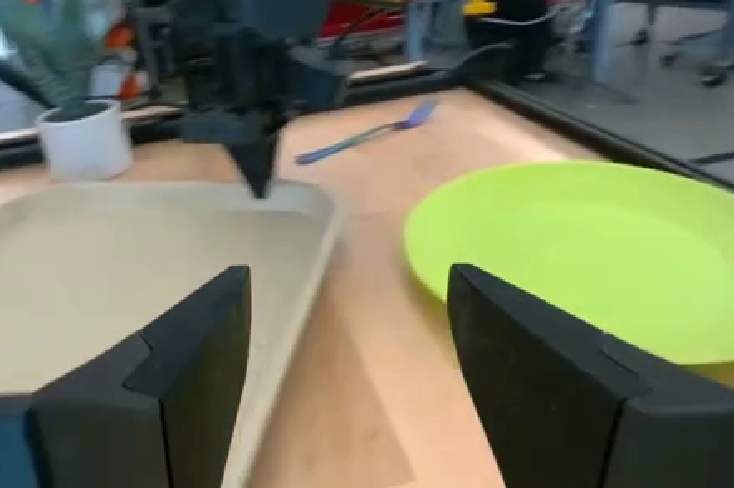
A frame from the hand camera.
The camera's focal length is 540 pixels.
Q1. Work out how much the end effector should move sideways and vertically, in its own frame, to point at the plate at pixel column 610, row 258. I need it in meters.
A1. Right by 0.206 meters, then down by 0.117 meters.

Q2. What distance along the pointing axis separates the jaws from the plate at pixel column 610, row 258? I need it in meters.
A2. 0.236 meters.

